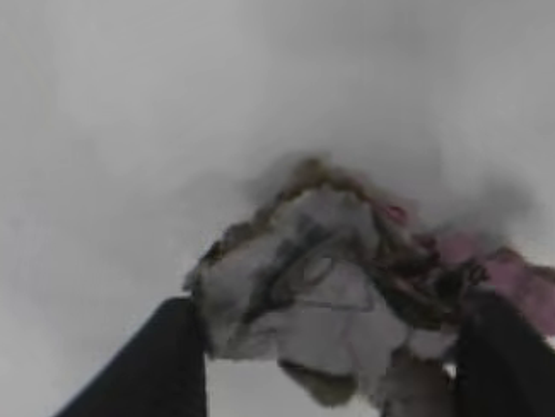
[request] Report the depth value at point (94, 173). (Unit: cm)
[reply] ~12.6 cm
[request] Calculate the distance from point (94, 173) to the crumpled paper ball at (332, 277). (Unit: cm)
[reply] ~3.9 cm
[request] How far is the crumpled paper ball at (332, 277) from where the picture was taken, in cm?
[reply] ~11.2 cm
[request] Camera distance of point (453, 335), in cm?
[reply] ~11.5 cm
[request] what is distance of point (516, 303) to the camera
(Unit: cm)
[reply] ~11.6 cm
